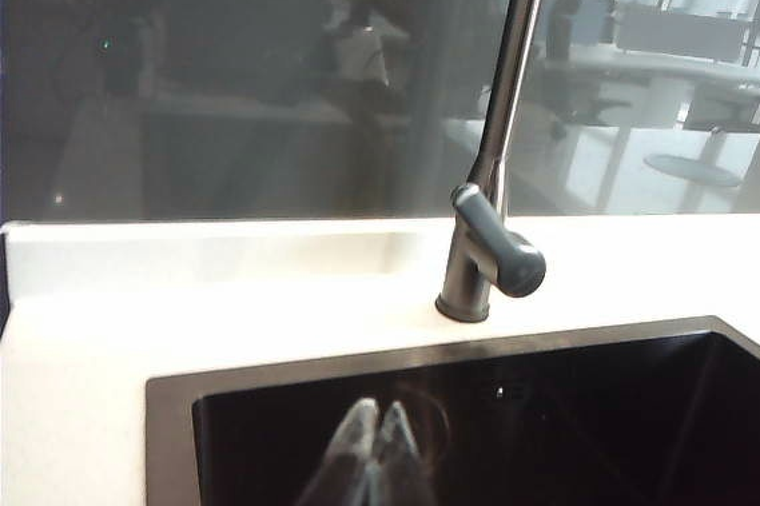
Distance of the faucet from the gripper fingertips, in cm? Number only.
34.9
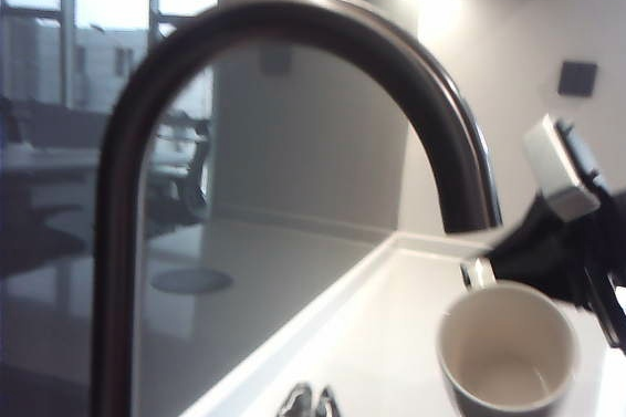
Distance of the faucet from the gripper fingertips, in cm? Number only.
15.9
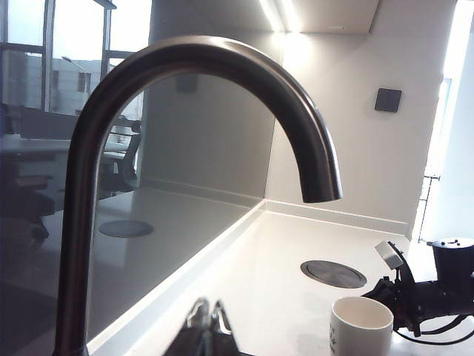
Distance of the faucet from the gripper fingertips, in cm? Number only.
15.6
